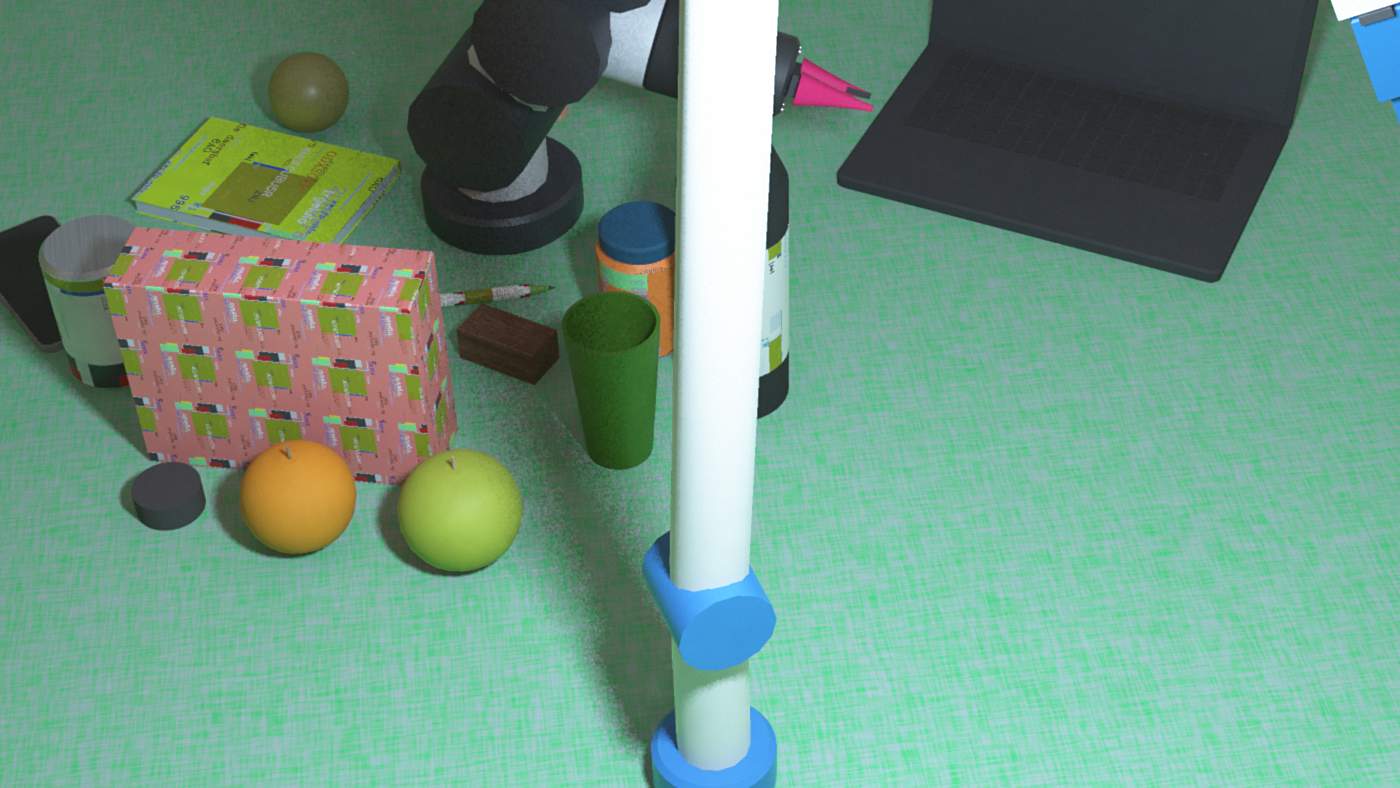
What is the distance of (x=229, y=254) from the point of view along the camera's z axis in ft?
4.852

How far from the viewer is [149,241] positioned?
4.894 feet

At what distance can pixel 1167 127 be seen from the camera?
5.941ft

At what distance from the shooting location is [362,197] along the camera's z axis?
5.805 feet

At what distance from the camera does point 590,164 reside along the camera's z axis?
181.7cm

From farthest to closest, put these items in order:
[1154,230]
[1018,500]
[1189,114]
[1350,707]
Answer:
[1189,114], [1154,230], [1018,500], [1350,707]

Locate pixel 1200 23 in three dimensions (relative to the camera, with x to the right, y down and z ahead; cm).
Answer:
(40.5, -29.9, 179.9)

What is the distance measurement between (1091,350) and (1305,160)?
303 millimetres

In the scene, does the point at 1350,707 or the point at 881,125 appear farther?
the point at 881,125

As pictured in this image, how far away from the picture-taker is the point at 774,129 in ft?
6.057

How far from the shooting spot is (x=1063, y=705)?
4.539ft

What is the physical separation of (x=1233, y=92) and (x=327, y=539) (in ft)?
2.742

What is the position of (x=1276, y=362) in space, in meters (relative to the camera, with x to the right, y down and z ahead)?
(0.418, -0.023, 1.615)

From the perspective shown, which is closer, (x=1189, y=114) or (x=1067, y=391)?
(x=1067, y=391)

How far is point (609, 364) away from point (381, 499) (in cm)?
19.5

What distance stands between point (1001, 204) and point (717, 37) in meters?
0.799

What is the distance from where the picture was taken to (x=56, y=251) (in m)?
1.572
